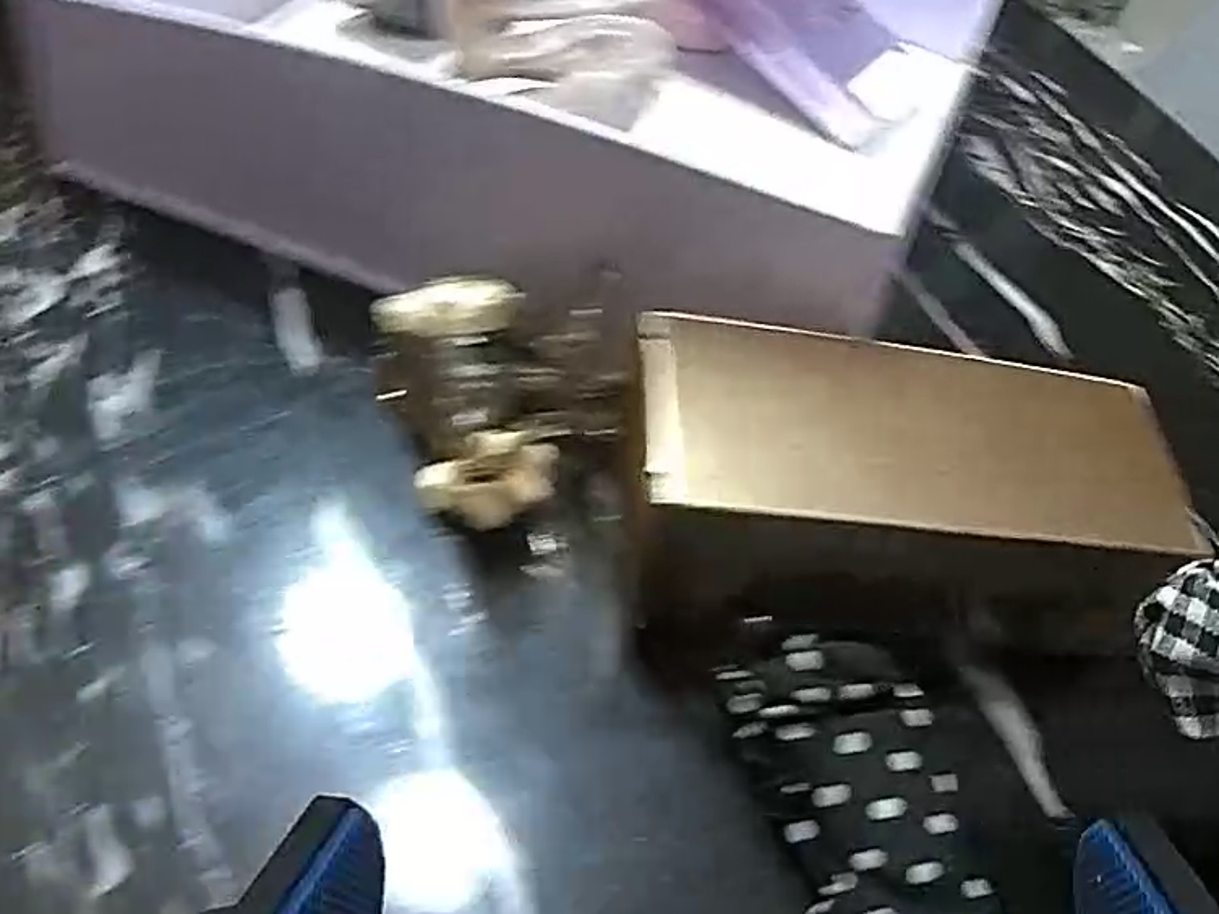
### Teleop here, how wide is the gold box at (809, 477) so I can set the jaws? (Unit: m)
0.049 m

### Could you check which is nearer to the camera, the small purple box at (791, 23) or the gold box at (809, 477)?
the gold box

